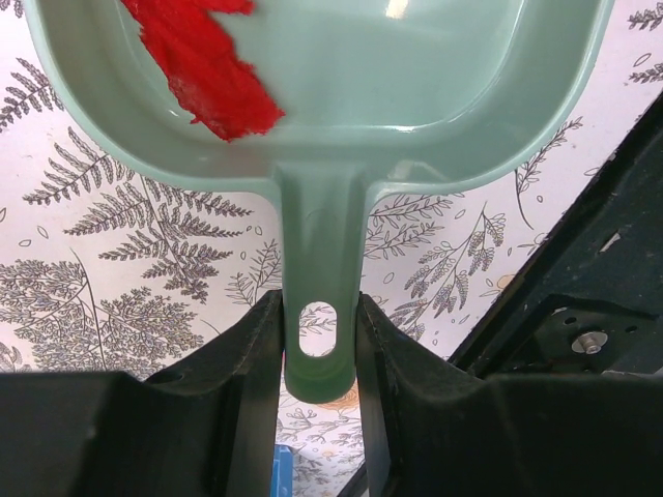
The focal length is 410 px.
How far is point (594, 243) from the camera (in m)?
0.197
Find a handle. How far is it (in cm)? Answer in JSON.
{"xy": [323, 196], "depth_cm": 12.2}
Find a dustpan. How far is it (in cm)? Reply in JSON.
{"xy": [406, 95], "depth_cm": 13.5}
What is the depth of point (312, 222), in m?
0.124
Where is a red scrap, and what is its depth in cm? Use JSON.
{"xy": [218, 87], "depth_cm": 12.6}
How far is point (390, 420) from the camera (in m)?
0.061
